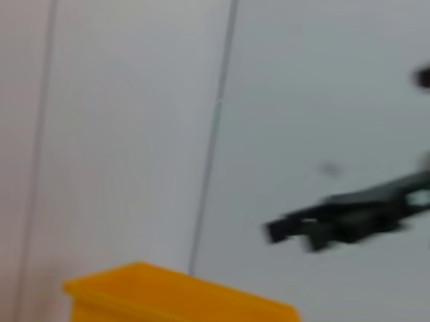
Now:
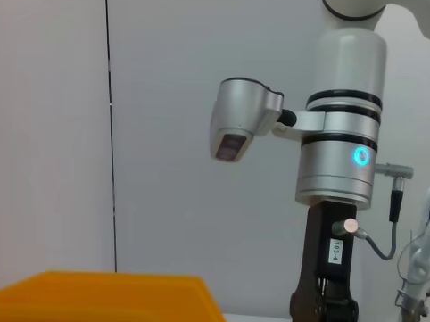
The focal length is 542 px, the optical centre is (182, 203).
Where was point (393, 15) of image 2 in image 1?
out of view
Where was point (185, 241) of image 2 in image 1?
[270, 253]
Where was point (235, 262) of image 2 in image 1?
[318, 288]
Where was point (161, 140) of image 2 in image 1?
[269, 147]
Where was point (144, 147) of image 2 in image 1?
[249, 150]
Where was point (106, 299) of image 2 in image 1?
[195, 305]
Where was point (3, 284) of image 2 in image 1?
[93, 262]
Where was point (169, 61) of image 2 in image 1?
[296, 68]
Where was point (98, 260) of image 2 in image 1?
[179, 253]
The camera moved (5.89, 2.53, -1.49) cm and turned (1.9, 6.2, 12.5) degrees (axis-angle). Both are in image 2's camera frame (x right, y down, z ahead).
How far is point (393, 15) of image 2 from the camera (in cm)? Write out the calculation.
Same point in image 1: out of view, so can't triangulate
Depth by eye ~ 225.2 cm
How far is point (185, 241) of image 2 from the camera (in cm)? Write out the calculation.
Same point in image 1: (270, 253)
Lens distortion: small
Without the rotation = (270, 253) rotated by (-1.9, -6.2, -12.5) degrees = (222, 257)
Parallax in x = 222 - 185 = 37 px
Pixels from centre = 222 - 182 = 40 px
Depth = (focal length * move right - pixels from centre * move ahead) / parallax = (542 * 5.89 - 40 * (-1.49)) / 37 = (3192.38 - (-59.6)) / 37 = 3251.98 / 37 = 87.9 cm
